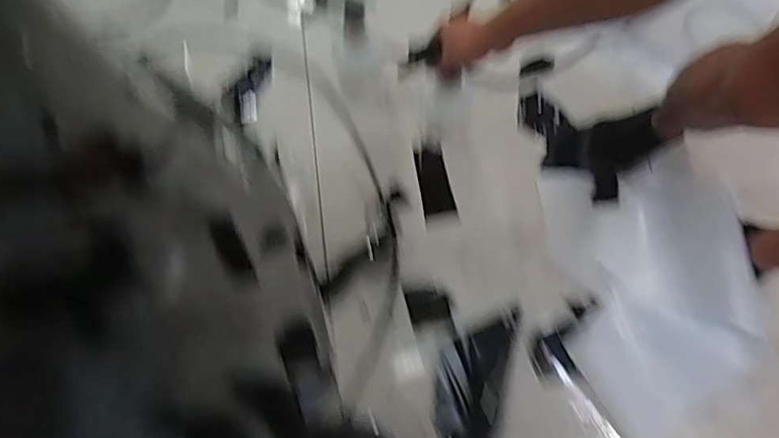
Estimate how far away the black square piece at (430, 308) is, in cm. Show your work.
Endpoints: (406, 308), (451, 308)
Real size ≈ 7.4 cm
Apparent size = 451 - 406 = 45 px
Focal length ≈ 550 px
Depth = focal length * real size / apparent size = 550 * 7.4 / 45 = 90.4 cm
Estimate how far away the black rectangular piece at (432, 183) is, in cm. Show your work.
Endpoints: (426, 146), (441, 216)
Real size ≈ 12.6 cm
Apparent size = sqrt((441 - 426)^2 + (216 - 146)^2) = 72 px
Depth = focal length * real size / apparent size = 550 * 12.6 / 72 = 96.2 cm
